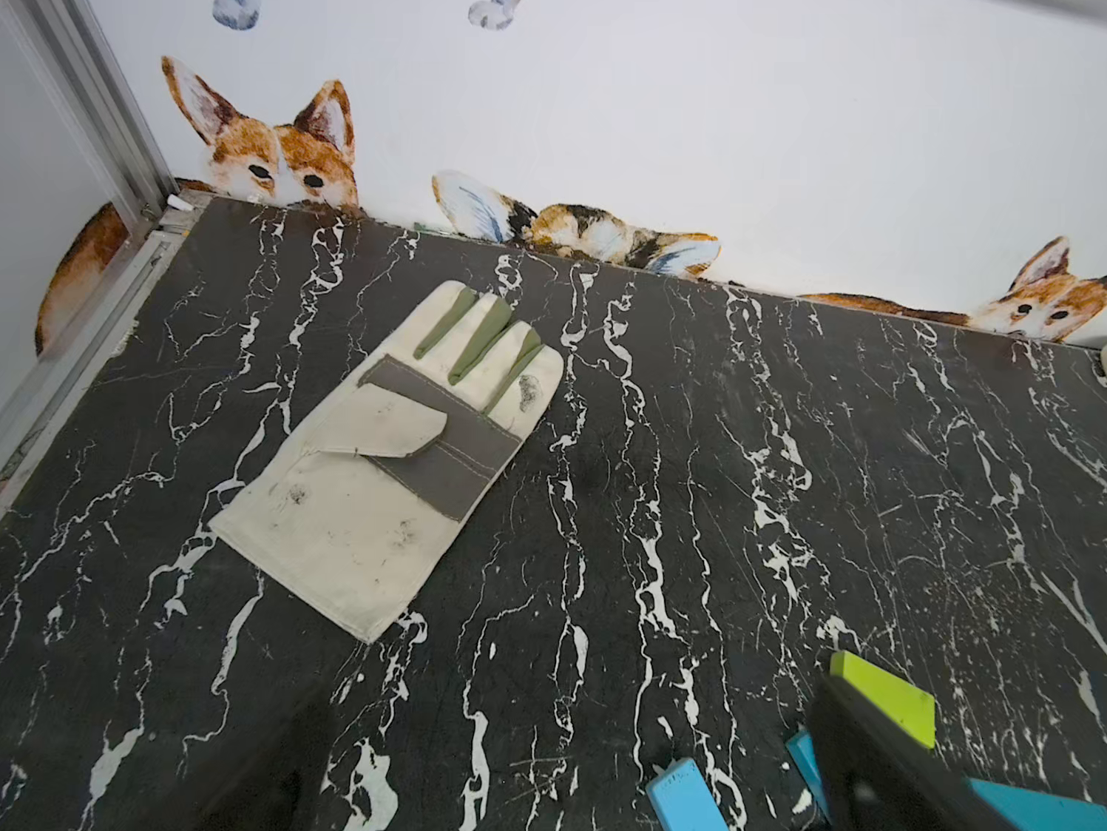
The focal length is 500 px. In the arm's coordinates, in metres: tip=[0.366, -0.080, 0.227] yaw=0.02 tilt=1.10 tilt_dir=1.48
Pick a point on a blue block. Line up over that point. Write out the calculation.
Blue block: pixel (688, 815)
Going straight down, the gripper lands at: (490, 765)
Gap right in the image ≈ 0.103 m
Gap up in the image ≈ -0.020 m
Image right, in the arm's axes = (cos(yaw), sin(yaw)) = (cos(0.02), sin(0.02)) = (1.000, 0.020)
Image up, in the arm's axes = (-sin(yaw), cos(yaw)) = (-0.020, 1.000)
Move = gap right × image right + gap up × image up = 0.103 × (1.000, 0.020) + (-0.020) × (-0.020, 1.000) = (0.103, -0.018) m
Target = tip + move = (0.366, -0.080) + (0.103, -0.018) = (0.469, -0.098) m
Distance to move = √(0.103² + (-0.018)²) = 0.105 m
Lined up before moving (within 0.02 m)? 0.105 ≥ 0.02, so no
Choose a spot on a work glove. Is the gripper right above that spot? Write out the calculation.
Work glove: pixel (348, 519)
Going straight down, the gripper lands at: (490, 765)
Gap right in the image ≈ -0.102 m
Gap up in the image ≈ 0.122 m
Image right, in the arm's axes = (cos(yaw), sin(yaw)) = (cos(0.02), sin(0.02)) = (1.000, 0.020)
Image up, in the arm's axes = (-sin(yaw), cos(yaw)) = (-0.020, 1.000)
Move = gap right × image right + gap up × image up = -0.102 × (1.000, 0.020) + 0.122 × (-0.020, 1.000) = (-0.104, 0.120) m
Target = tip + move = (0.366, -0.080) + (-0.104, 0.120) = (0.262, 0.040) m
Distance to move = √((-0.104)² + 0.120²) = 0.159 m
Lined up (within 0.02 m)? 0.159 ≥ 0.02, so no
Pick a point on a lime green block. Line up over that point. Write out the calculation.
Lime green block: pixel (895, 691)
Going straight down, the gripper lands at: (490, 765)
Gap right in the image ≈ 0.246 m
Gap up in the image ≈ 0.038 m
Image right, in the arm's axes = (cos(yaw), sin(yaw)) = (cos(0.02), sin(0.02)) = (1.000, 0.020)
Image up, in the arm's axes = (-sin(yaw), cos(yaw)) = (-0.020, 1.000)
Move = gap right × image right + gap up × image up = 0.246 × (1.000, 0.020) + 0.038 × (-0.020, 1.000) = (0.245, 0.043) m
Target = tip + move = (0.366, -0.080) + (0.245, 0.043) = (0.611, -0.037) m
Distance to move = √(0.245² + 0.043²) = 0.249 m
Lined up before moving (within 0.02 m)? 0.249 ≥ 0.02, so no
